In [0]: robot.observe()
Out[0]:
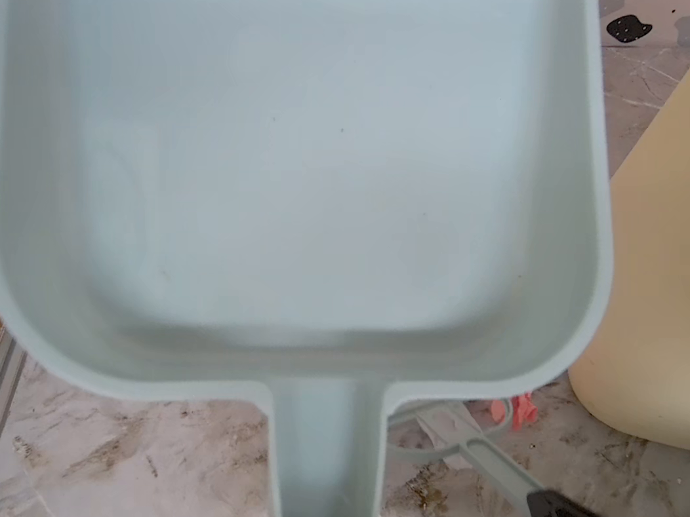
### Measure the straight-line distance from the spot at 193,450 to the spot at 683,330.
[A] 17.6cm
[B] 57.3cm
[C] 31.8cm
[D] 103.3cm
[C] 31.8cm

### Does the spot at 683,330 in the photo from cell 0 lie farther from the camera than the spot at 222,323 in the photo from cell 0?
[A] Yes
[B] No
[A] Yes

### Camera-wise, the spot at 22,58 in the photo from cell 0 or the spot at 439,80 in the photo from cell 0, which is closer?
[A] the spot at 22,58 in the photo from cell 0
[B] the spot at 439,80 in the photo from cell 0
[A] the spot at 22,58 in the photo from cell 0

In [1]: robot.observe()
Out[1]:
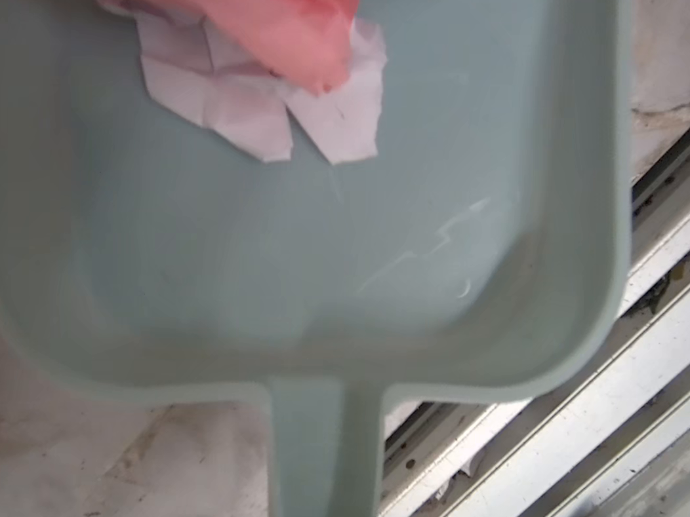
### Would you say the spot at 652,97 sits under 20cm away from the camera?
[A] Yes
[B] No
[A] Yes

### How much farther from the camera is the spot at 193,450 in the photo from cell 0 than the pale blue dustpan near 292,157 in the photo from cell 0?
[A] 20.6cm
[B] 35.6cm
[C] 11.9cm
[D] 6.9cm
[A] 20.6cm

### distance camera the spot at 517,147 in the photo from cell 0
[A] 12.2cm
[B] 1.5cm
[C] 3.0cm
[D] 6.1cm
[A] 12.2cm

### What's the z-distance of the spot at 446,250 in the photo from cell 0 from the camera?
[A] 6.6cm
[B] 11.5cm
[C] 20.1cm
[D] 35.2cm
[B] 11.5cm

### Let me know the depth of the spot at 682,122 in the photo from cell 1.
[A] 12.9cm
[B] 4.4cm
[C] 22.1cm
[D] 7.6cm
[A] 12.9cm

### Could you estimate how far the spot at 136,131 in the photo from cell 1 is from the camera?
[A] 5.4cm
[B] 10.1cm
[B] 10.1cm

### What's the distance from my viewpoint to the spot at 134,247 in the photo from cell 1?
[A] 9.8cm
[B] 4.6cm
[A] 9.8cm

